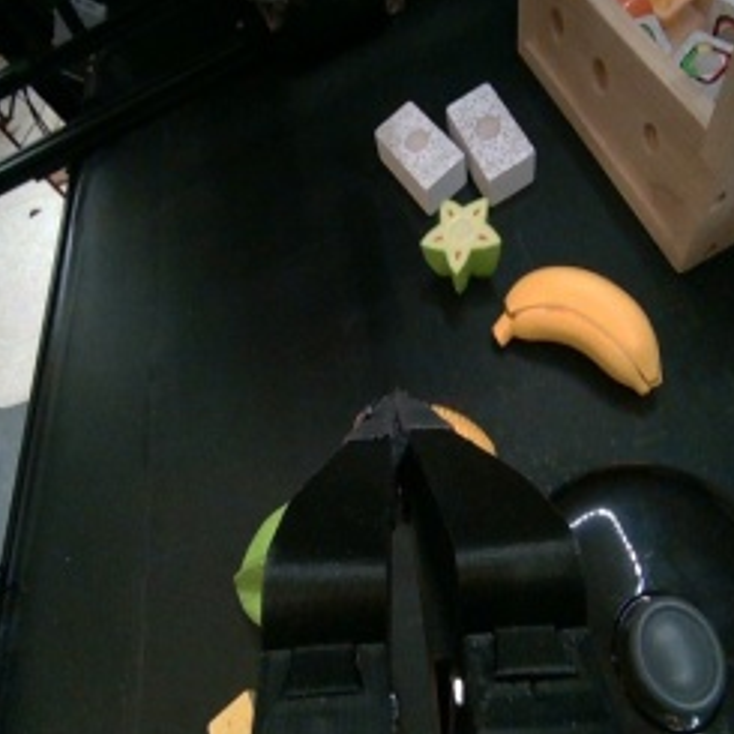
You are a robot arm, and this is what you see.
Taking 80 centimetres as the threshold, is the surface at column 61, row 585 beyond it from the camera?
no
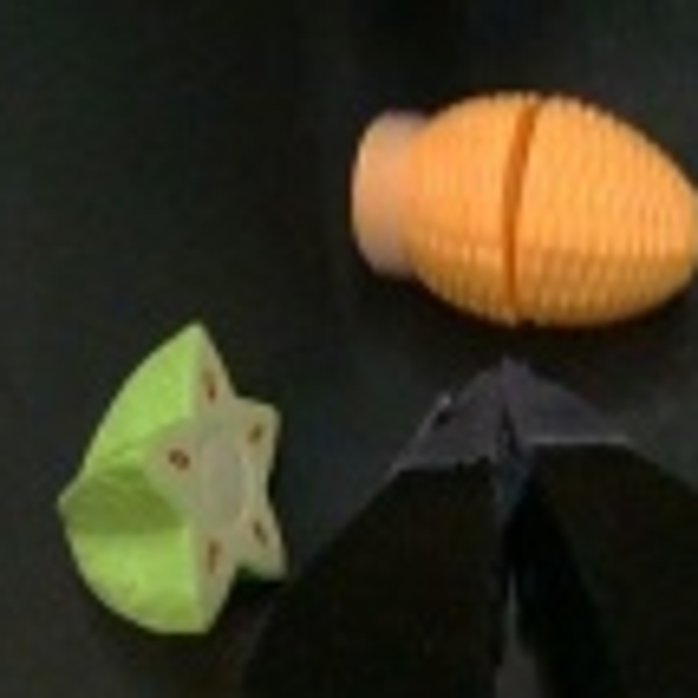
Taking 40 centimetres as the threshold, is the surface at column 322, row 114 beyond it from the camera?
no
